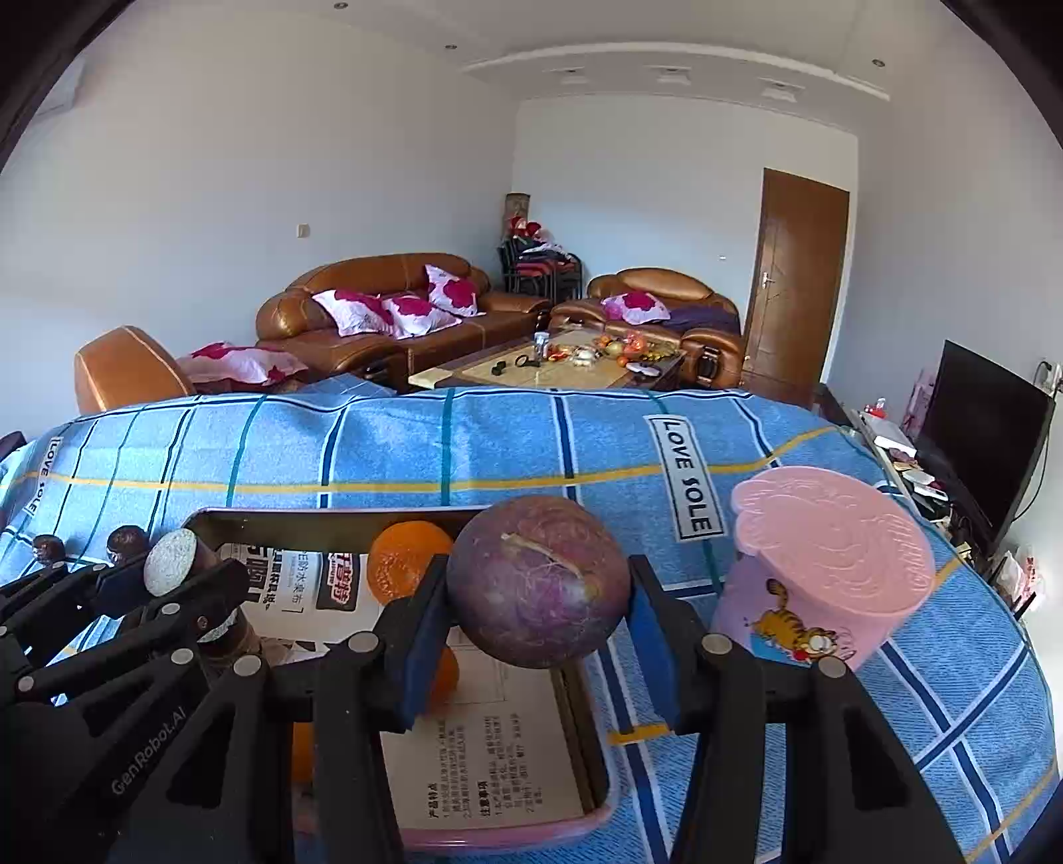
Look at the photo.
<question>To get rid of the part of the pink tin seen at (832,568) with a single half-width crop, which side should I cut away, right or left?
1: right
2: left</question>
<answer>1: right</answer>
<question>Which border of the frame, right or left, lies furthest from the pink tin seen at (832,568)?
1: left
2: right</question>
<answer>1: left</answer>
